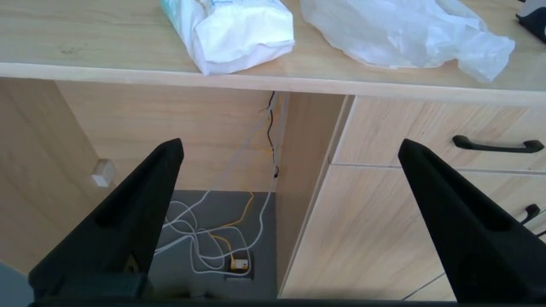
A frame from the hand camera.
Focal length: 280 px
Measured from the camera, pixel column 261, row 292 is 107.5 centimeters away.
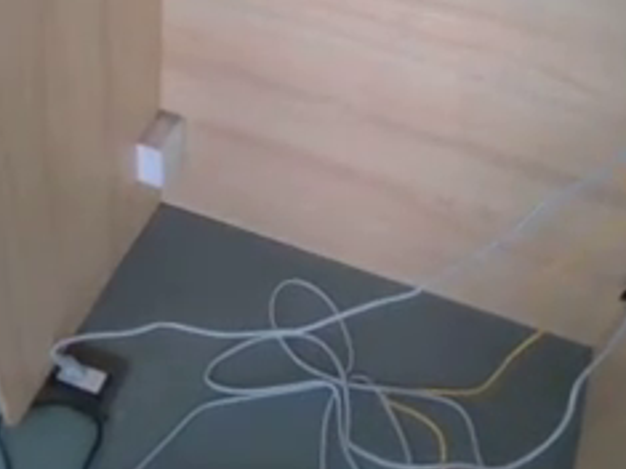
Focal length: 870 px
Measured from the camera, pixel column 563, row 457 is 129.3 centimeters away.
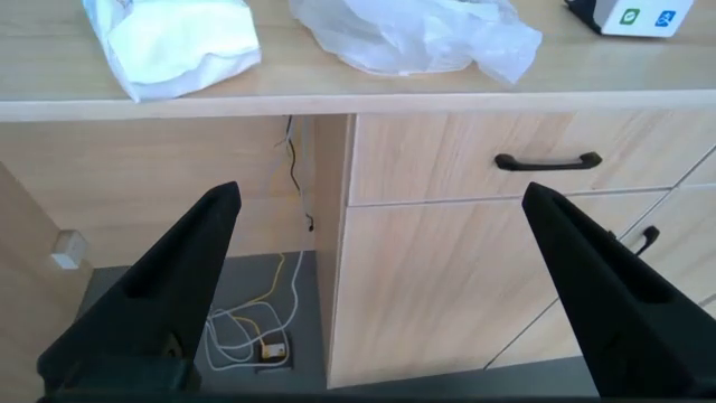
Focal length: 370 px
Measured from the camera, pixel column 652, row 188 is 49.6 centimeters away.
